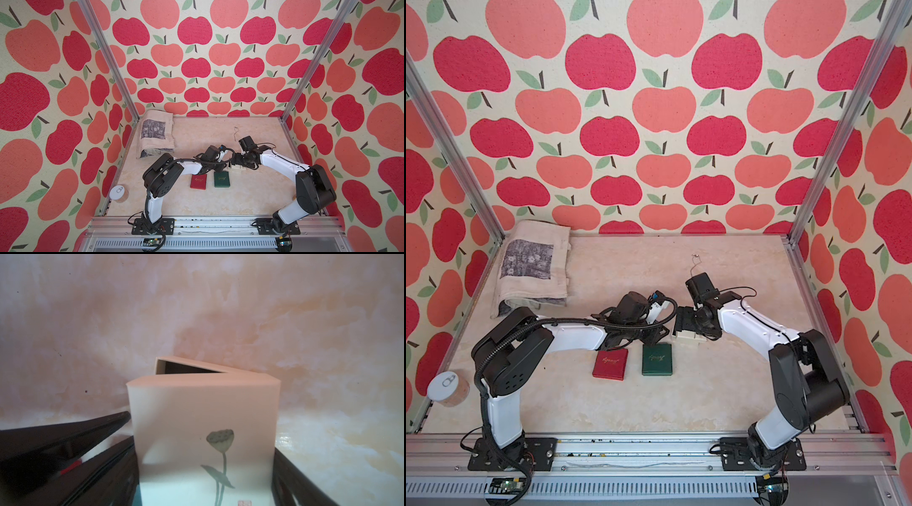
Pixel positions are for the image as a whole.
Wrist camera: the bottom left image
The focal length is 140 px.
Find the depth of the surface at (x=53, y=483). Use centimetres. 6.7
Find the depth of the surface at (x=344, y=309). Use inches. 4.3
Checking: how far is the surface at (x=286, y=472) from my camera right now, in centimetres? 7.6
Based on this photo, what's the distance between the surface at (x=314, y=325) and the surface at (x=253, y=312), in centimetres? 4.9
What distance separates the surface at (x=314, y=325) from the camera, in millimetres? 116
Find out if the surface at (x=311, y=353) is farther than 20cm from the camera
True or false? False.
